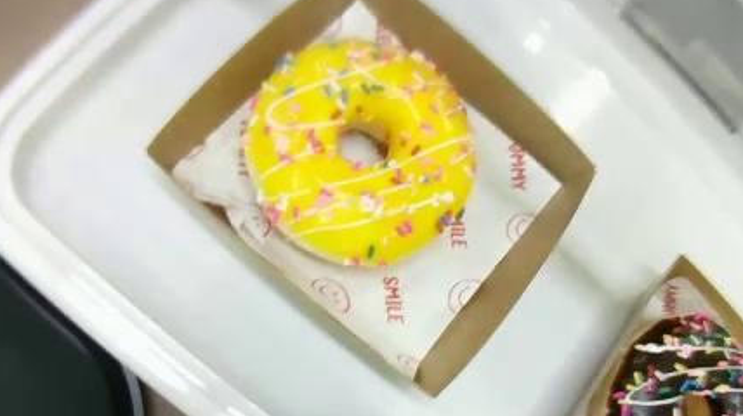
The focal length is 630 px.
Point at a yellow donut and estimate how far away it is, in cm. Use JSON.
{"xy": [353, 214], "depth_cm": 22.6}
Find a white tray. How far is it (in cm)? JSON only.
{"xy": [72, 200], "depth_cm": 23.3}
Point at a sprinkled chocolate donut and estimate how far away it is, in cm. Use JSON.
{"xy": [681, 408], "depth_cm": 24.7}
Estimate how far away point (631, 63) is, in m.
0.314
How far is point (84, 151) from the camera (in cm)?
23.8
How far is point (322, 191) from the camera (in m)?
0.225
